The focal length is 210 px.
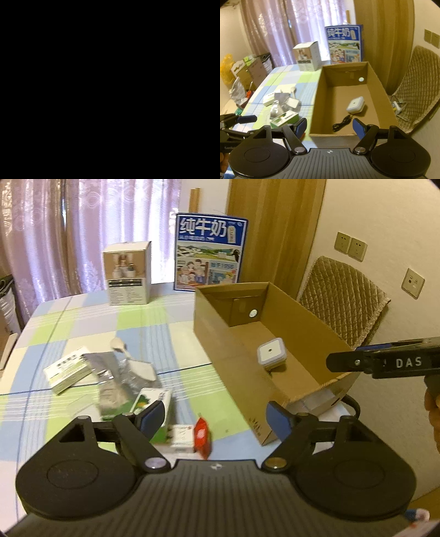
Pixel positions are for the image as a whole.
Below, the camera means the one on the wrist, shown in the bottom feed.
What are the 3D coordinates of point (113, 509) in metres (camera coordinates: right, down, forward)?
(-0.027, 0.040, 0.037)

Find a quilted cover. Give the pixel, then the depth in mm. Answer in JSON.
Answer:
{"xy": [344, 303], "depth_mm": 728}

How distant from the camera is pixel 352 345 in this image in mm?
709

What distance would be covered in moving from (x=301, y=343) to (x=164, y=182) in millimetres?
1388

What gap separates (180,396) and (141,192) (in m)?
1.41

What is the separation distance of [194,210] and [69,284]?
3.429ft

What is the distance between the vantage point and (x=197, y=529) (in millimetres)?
35

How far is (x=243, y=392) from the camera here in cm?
33.3

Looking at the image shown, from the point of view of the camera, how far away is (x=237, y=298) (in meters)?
0.51

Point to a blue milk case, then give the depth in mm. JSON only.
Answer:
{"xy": [208, 253], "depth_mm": 610}

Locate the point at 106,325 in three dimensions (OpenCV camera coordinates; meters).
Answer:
(-0.305, -0.080, 0.508)

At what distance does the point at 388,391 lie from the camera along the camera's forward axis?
63.5 centimetres

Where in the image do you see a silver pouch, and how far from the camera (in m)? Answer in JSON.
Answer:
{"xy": [118, 372], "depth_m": 0.344}

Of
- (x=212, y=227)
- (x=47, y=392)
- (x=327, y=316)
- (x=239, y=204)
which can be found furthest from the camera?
(x=327, y=316)

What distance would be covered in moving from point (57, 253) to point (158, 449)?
1523mm

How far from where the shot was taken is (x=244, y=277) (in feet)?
2.82

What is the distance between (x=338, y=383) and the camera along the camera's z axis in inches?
10.83

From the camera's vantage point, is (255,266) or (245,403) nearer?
(245,403)

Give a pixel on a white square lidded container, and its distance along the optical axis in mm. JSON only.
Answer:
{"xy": [271, 355], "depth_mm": 429}

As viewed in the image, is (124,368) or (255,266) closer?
(124,368)

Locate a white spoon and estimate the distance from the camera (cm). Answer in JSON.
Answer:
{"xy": [118, 344], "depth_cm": 44.1}

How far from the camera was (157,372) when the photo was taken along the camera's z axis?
415 millimetres

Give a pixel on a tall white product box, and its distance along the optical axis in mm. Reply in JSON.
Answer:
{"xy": [128, 273], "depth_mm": 527}
